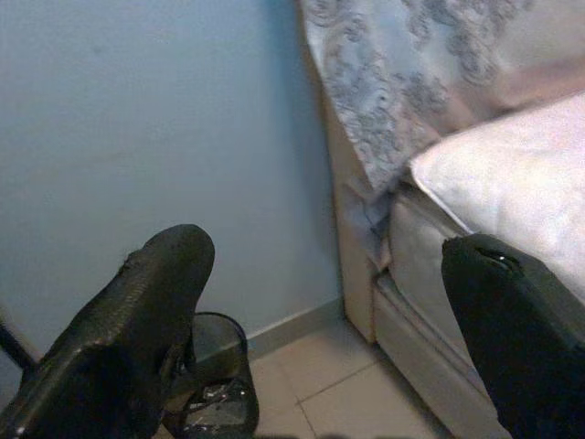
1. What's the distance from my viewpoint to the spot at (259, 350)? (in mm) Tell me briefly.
Measured from the camera, the spot at (259, 350) is 980 mm away.
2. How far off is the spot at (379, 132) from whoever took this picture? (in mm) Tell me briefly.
The camera is separated from the spot at (379, 132) by 671 mm.
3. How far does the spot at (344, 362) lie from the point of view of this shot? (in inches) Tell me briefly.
In this image, the depth of the spot at (344, 362) is roughly 37.5 in.
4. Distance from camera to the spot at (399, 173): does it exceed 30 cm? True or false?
True
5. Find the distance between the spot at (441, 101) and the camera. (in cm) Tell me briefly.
The spot at (441, 101) sits 73.7 cm from the camera.
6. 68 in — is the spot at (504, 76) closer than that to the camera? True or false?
True
